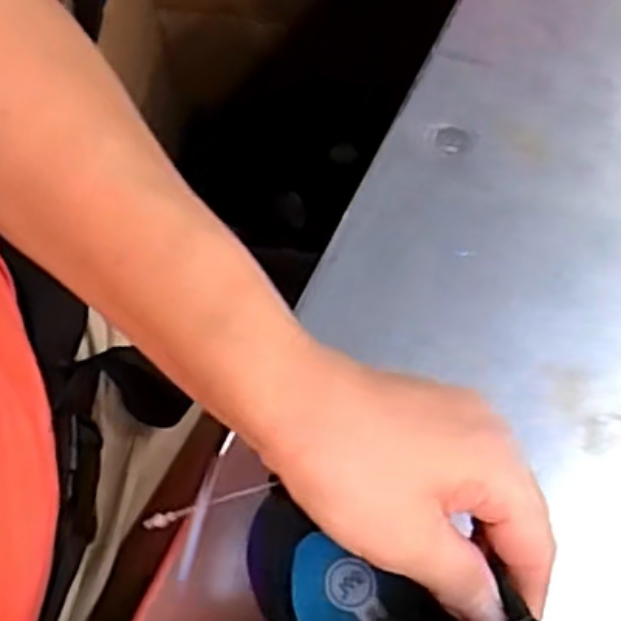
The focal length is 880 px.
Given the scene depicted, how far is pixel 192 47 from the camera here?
96.5 centimetres

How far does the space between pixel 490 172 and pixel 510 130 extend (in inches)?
1.11

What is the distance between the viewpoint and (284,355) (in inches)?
10.49

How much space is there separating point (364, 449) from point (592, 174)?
24.4 cm

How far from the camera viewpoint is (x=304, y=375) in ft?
0.871

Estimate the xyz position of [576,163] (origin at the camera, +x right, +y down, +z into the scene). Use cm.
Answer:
(13.5, -7.3, 44.4)

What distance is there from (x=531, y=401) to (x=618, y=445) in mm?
43

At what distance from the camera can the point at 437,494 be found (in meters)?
0.271

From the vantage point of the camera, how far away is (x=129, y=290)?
279 mm

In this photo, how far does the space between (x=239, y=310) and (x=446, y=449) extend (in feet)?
0.253

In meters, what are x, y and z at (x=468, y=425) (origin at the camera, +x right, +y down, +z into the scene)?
(0.050, 0.037, 0.277)

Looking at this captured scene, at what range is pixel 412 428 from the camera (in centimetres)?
27.0

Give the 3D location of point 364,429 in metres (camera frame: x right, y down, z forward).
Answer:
(0.017, 0.036, 0.263)

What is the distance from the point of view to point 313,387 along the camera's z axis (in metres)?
0.264

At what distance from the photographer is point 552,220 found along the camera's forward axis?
432 millimetres

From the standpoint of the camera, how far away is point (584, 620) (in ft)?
1.201
